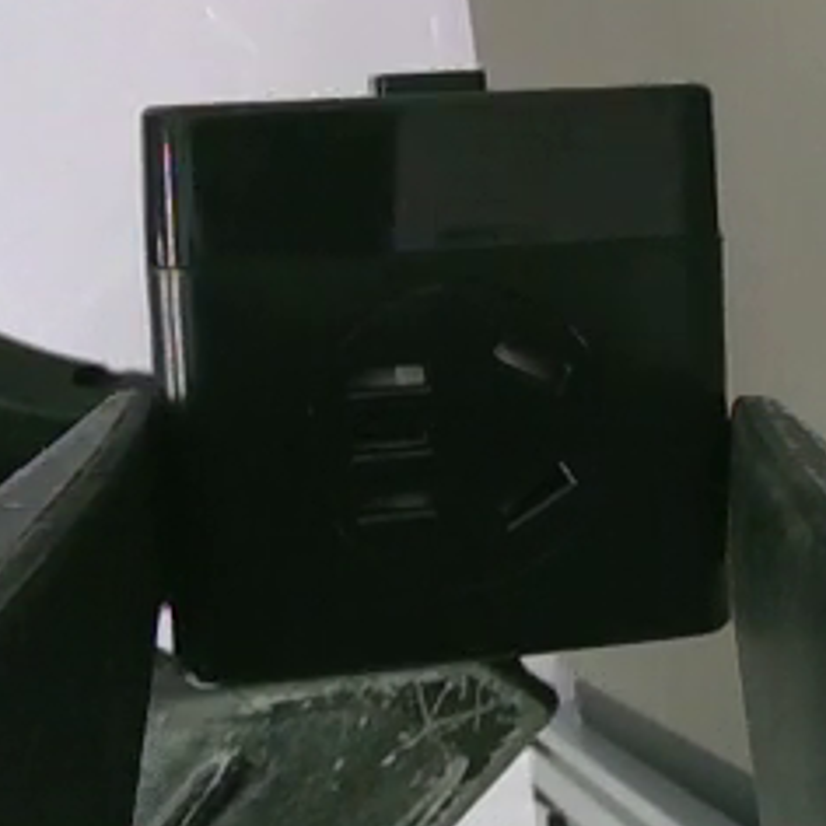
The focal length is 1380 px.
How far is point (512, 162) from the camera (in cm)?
13.4
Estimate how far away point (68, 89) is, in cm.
75.8
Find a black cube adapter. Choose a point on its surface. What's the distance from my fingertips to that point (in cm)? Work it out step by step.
Where the fingertips would meet: pixel (458, 425), depth ≈ 14.9 cm
Black cube adapter: pixel (435, 404), depth ≈ 13.4 cm
Forward = object depth − fingertip depth = 13.4 − 14.9 = -1.5 cm
Right of the fingertips ≈ -0.2 cm
Down from the fingertips ≈ -0.4 cm
Distance = √(forward² + right² + down²) = √((-1.5)² + (-0.2)² + (-0.4)²) = 1.6 cm
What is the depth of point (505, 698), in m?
0.154
